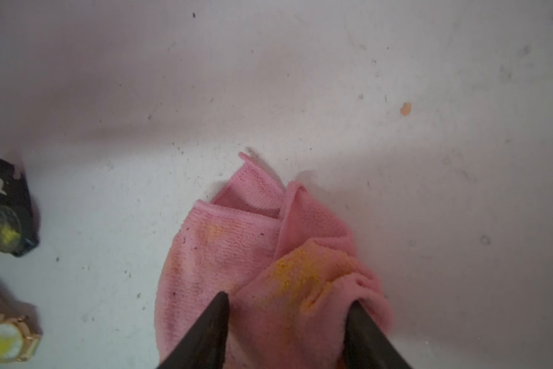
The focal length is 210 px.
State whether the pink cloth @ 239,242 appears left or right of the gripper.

left

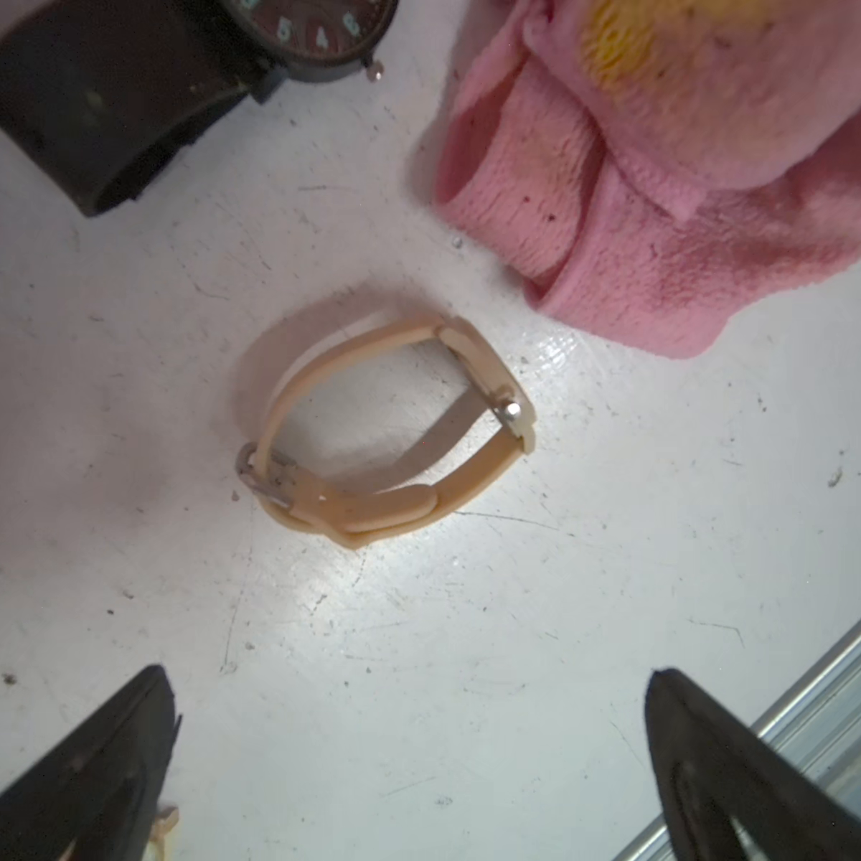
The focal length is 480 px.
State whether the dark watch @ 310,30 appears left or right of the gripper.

left

